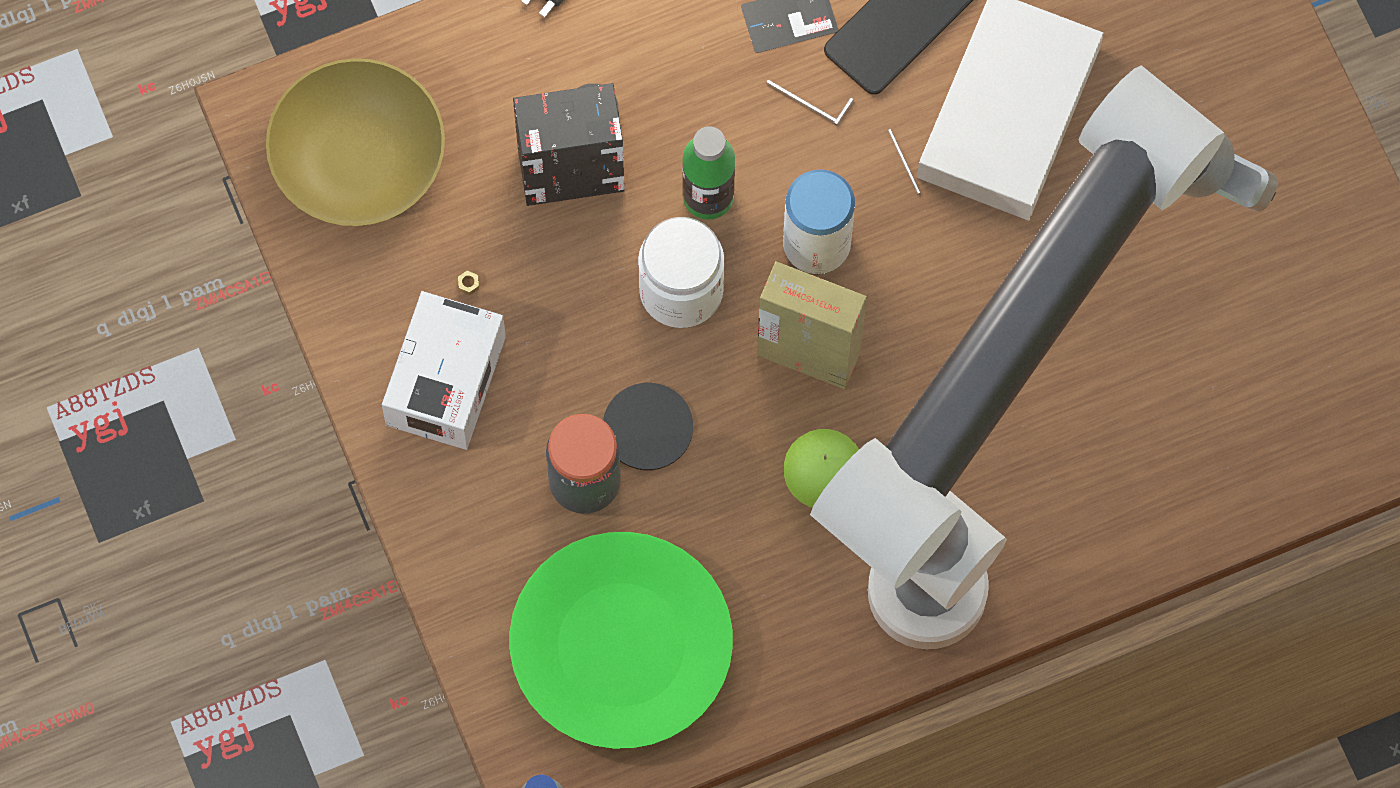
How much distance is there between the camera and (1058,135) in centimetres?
441.0

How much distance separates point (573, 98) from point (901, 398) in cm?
42.8

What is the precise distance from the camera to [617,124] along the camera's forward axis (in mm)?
4305

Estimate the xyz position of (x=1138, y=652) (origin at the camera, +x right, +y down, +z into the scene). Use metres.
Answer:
(0.390, 0.230, 4.043)

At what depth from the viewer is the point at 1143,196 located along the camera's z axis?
12.803 feet

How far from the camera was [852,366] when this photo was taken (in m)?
4.360

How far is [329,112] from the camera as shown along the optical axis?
4452 mm

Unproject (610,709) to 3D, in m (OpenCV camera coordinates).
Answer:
(-0.084, 0.297, 4.275)

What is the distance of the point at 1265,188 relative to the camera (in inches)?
159.14

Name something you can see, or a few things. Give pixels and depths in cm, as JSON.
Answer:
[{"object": "box", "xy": [810, 325], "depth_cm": 423.8}, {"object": "hex key", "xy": [811, 106], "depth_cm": 446.0}]

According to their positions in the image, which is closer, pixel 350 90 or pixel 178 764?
pixel 350 90

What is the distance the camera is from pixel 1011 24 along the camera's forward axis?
4.445m

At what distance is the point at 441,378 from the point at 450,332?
0.047m

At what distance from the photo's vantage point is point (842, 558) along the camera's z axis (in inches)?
170.33

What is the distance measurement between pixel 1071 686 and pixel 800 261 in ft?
1.831

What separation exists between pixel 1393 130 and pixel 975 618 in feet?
3.654

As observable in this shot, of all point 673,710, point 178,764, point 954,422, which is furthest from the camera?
point 178,764

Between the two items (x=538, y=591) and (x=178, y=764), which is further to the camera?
(x=178, y=764)
